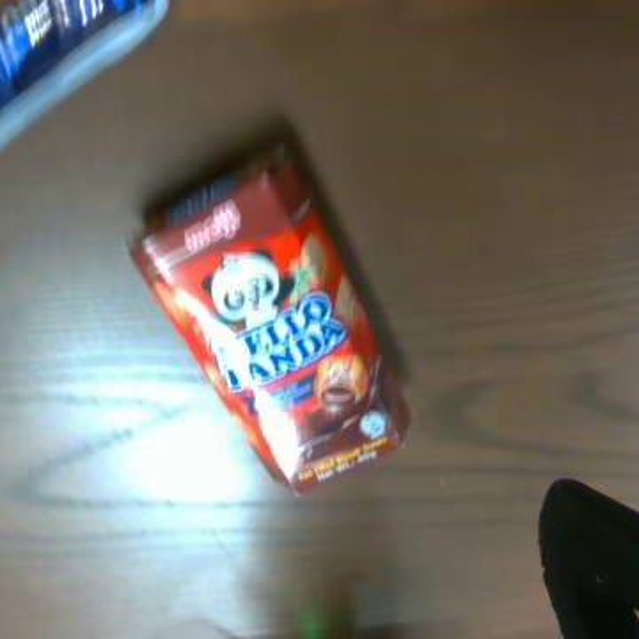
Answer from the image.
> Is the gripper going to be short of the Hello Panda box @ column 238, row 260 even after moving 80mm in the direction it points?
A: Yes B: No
A: Yes
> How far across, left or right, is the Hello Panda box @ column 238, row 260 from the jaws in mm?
6mm left
